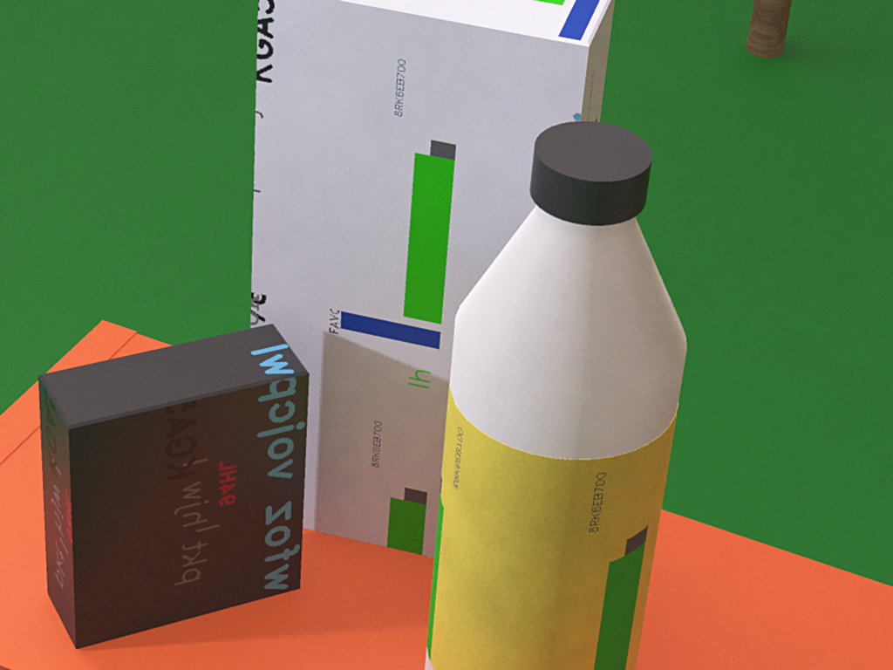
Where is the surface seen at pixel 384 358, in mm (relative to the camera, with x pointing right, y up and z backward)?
(-19, -7, -681)

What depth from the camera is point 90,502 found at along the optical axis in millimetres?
645

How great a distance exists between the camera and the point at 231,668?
0.674 meters

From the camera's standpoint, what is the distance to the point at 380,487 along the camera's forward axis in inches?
27.93

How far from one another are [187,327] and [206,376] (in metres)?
0.710

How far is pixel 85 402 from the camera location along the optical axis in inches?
25.03

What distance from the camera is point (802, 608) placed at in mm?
714

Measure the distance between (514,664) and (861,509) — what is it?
661mm

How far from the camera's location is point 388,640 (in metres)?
0.688

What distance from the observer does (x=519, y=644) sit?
0.626 metres

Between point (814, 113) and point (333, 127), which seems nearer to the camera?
point (333, 127)

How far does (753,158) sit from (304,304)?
0.933 m

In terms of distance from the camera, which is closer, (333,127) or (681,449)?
(333,127)

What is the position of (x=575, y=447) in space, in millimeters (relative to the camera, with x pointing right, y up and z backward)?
(33, -29, -585)

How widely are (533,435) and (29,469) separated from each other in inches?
8.89

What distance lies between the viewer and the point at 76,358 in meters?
0.794

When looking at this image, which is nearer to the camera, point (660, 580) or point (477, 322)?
point (477, 322)
